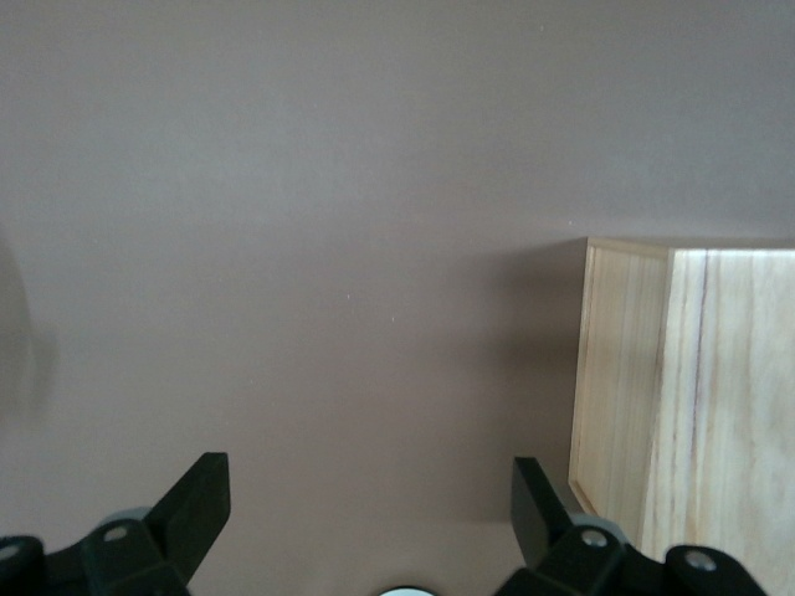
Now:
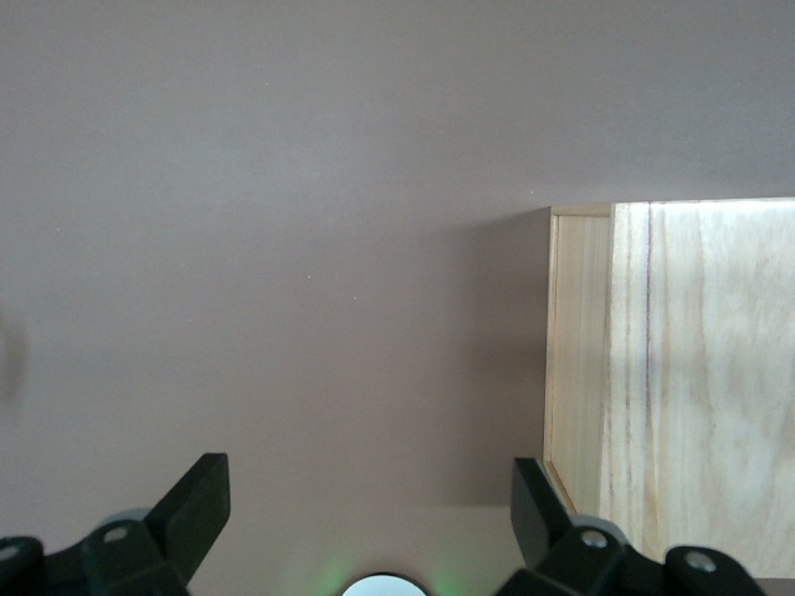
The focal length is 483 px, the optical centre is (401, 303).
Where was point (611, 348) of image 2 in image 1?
[662, 384]
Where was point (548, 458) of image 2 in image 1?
[573, 478]
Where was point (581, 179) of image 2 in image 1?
[618, 212]
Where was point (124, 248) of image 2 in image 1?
[162, 262]
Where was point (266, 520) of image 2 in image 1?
[293, 533]
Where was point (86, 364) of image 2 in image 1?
[117, 375]
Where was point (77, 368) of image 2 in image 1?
[108, 379]
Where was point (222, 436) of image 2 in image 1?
[253, 450]
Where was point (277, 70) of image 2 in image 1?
[326, 92]
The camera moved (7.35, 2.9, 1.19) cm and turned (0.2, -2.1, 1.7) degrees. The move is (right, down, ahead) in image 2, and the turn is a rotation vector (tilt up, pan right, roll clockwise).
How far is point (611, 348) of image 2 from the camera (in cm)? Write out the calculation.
Same point in image 1: (662, 384)
Lens distortion: small
Without the rotation = (662, 384) rotated by (-0.2, 2.1, -1.7) degrees = (688, 379)
Disparity in x = 688 - 611 = 77 px
Pixels from centre = 688 - 401 = 287 px
Depth = (focal length * move right - pixels from centre * move ahead) / disparity = (483 * 7.35 - 287 * 1.19) / 77 = (3550.05 - 341.53) / 77 = 3208.52 / 77 = 41.7 cm
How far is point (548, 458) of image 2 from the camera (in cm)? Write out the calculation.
Same point in image 1: (573, 478)
Lens distortion: small
Without the rotation = (573, 478) rotated by (-0.2, 2.1, -1.7) degrees = (599, 477)
Disparity in x = 599 - 548 = 51 px
Pixels from centre = 599 - 401 = 198 px
Depth = (focal length * move right - pixels from centre * move ahead) / disparity = (483 * 7.35 - 198 * 1.19) / 51 = (3550.05 - 235.62) / 51 = 3314.43 / 51 = 65.0 cm
